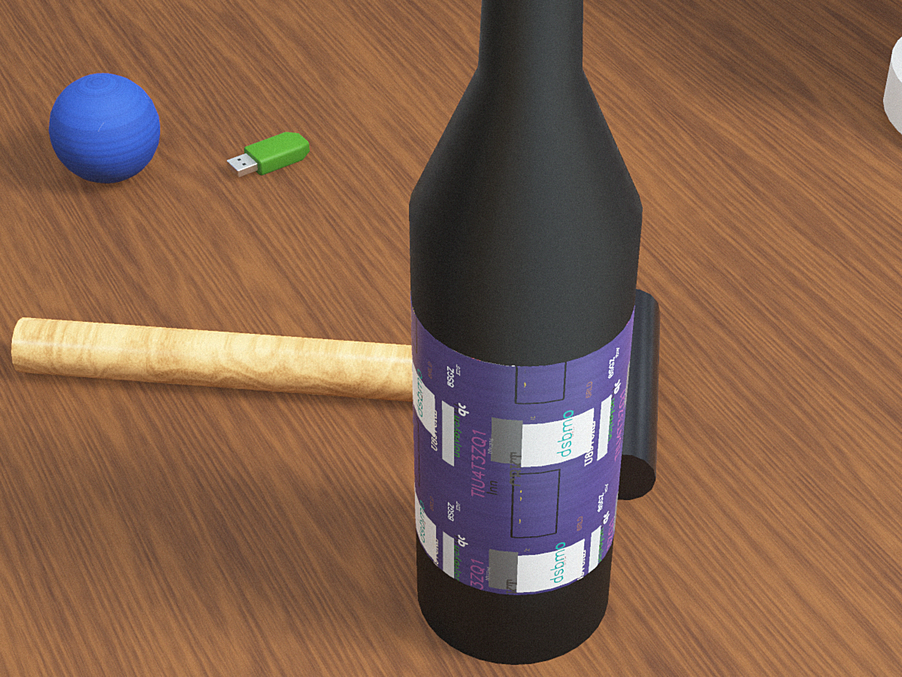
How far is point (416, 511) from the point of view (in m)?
0.621

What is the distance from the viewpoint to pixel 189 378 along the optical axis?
2.428 ft

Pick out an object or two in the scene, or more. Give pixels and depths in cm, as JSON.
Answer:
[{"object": "ball", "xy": [104, 128], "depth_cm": 83.7}]

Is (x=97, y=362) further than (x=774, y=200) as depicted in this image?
No

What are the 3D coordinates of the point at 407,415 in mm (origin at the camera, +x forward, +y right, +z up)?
(738, -19, -34)

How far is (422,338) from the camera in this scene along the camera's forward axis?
21.79 inches

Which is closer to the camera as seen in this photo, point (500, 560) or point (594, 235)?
point (594, 235)

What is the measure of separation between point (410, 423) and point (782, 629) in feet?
0.616

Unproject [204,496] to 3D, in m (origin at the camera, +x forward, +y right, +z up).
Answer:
(0.700, -0.104, -0.066)

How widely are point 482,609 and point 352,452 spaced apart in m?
0.129

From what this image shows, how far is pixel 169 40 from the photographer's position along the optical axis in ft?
3.246

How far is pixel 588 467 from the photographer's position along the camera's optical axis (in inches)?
22.62

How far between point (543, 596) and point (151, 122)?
14.60 inches

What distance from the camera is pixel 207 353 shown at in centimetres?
73.5

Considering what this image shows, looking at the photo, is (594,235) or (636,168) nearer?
(594,235)

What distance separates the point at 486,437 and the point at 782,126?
425mm

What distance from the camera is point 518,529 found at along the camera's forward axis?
583mm

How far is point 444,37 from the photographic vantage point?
99.2cm
